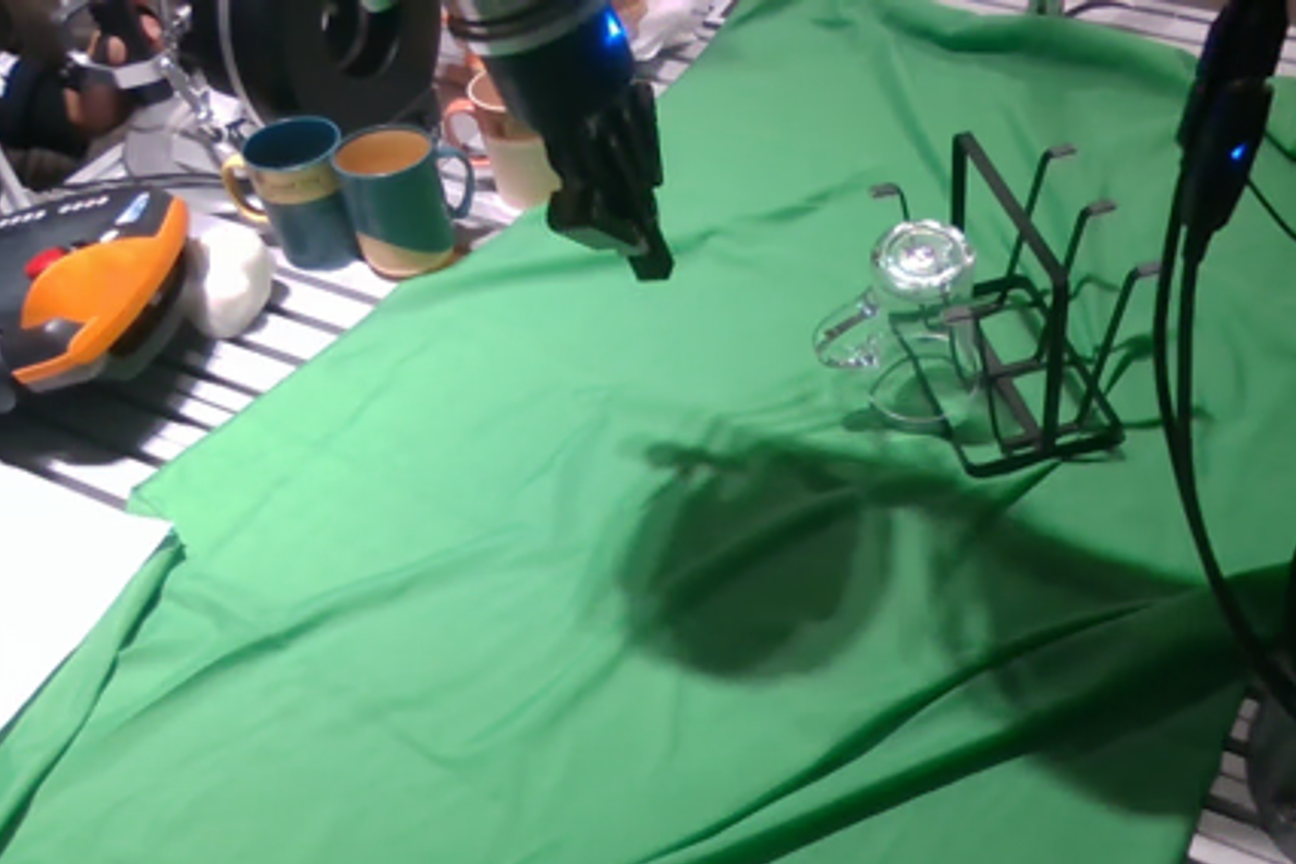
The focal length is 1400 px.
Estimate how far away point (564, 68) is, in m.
0.708
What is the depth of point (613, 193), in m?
0.789
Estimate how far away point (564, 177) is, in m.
0.748
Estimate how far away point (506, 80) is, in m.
0.719
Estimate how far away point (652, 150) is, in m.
0.818
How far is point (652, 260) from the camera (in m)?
0.828
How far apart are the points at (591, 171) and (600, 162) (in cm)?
1.0
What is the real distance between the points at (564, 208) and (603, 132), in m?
0.050
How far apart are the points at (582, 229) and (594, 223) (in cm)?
1.7
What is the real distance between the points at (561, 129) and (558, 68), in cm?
3.4
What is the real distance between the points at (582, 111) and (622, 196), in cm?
6.5
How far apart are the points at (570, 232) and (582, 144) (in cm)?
4.9
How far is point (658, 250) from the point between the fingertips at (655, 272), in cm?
2.3
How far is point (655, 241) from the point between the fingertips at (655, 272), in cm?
2.8
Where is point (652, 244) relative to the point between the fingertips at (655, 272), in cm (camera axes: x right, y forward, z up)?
0.2, -2.9, 1.0
